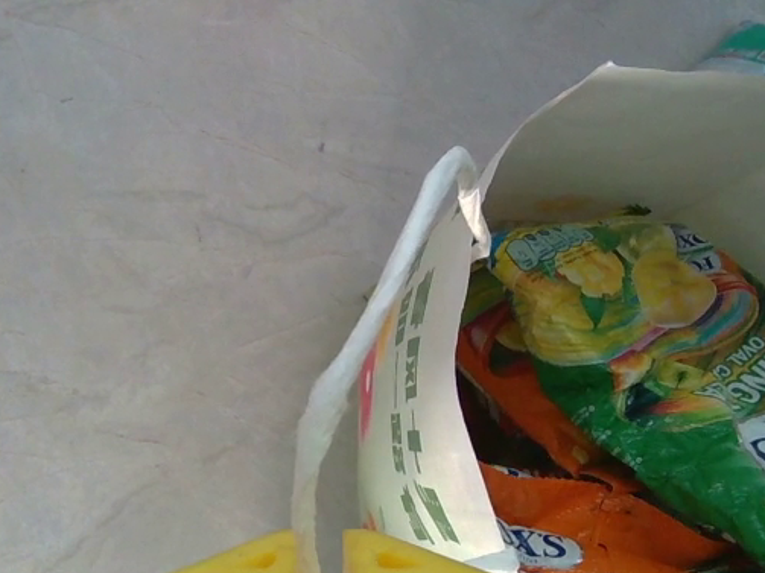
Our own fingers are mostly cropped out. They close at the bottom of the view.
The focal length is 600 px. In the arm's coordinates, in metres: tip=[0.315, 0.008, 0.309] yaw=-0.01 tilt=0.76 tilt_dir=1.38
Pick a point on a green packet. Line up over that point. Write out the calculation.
Green packet: pixel (666, 350)
Where the gripper would land: (243, 528)
Offset right in the picture ≈ 0.128 m
Offset up in the picture ≈ 0.059 m
Picture right, in the arm's axes = (cos(yaw), sin(yaw)) = (cos(-0.01), sin(-0.01)) = (1.000, -0.010)
Picture up, in the arm's axes = (-sin(yaw), cos(yaw)) = (0.010, 1.000)
Move = offset right · picture right + offset up · picture up = 0.128 · (1.000, -0.010) + 0.059 · (0.010, 1.000) = (0.129, 0.058) m
New position = tip + move = (0.315, 0.008) + (0.129, 0.058) = (0.444, 0.066) m
Length of the move = √(0.129² + 0.058²) = 0.141 m
Lined up to begin with (within 0.02 m)? 0.141 ≥ 0.02, so no
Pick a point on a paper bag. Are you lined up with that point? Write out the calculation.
Paper bag: pixel (714, 151)
Where the gripper would land: (243, 528)
Offset right in the picture ≈ 0.153 m
Offset up in the picture ≈ 0.132 m
Picture right, in the arm's axes = (cos(yaw), sin(yaw)) = (cos(-0.01), sin(-0.01)) = (1.000, -0.010)
Picture up, in the arm's axes = (-sin(yaw), cos(yaw)) = (0.010, 1.000)
Move = offset right · picture right + offset up · picture up = 0.153 · (1.000, -0.010) + 0.132 · (0.010, 1.000) = (0.154, 0.130) m
New position = tip + move = (0.315, 0.008) + (0.154, 0.130) = (0.469, 0.138) m
Length of the move = √(0.154² + 0.130²) = 0.202 m
Lined up (within 0.02 m)? 0.202 ≥ 0.02, so no
